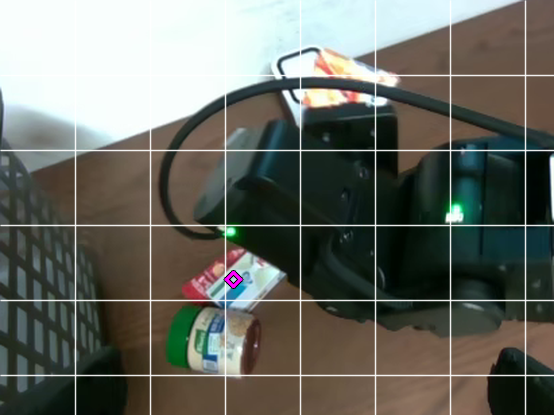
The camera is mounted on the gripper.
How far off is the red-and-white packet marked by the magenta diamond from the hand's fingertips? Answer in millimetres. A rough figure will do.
445 millimetres.
